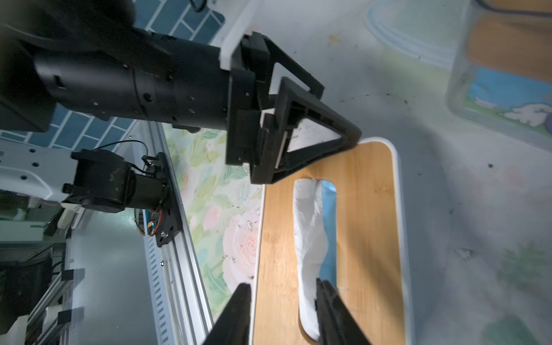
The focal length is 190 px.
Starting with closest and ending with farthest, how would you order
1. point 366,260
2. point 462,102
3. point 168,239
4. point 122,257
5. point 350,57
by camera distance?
point 366,260 < point 462,102 < point 350,57 < point 168,239 < point 122,257

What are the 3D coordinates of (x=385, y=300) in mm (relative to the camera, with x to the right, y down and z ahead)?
(70, 74, 126)

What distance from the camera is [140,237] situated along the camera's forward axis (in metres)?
0.44

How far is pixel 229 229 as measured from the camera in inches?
12.19

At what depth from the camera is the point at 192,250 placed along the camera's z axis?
345mm

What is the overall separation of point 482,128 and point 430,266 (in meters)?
0.13

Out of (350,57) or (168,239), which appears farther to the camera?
(168,239)

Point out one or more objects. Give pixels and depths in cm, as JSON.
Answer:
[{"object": "tissue paper", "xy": [308, 233], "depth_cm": 15.2}]

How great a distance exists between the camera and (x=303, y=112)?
0.12m

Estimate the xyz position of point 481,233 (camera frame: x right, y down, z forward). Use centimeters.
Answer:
(17.2, 4.3, 16.4)

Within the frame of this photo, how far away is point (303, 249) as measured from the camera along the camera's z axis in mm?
148

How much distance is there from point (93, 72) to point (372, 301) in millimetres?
221

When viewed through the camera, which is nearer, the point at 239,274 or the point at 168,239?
the point at 239,274

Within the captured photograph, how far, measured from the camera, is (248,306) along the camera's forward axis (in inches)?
3.52

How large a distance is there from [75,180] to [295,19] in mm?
424

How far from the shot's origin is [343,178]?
16.0 centimetres

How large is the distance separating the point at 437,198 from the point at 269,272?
0.17 metres

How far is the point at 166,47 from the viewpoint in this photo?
0.377ft
